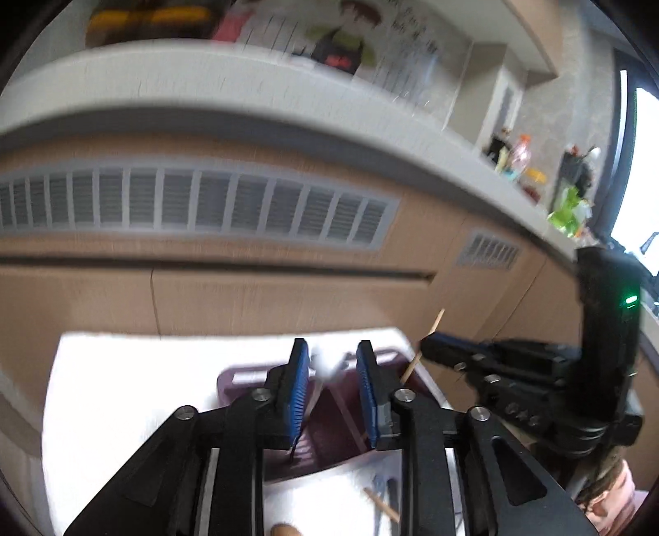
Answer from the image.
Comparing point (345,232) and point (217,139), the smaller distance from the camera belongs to point (217,139).
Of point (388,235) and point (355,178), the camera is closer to point (355,178).
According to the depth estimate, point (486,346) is 15 centimeters from the camera.
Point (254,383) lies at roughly 17 centimeters from the camera.
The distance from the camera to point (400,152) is 24 centimeters.
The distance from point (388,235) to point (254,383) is 25 centimeters.
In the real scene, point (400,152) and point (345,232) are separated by 12 centimeters, point to point.
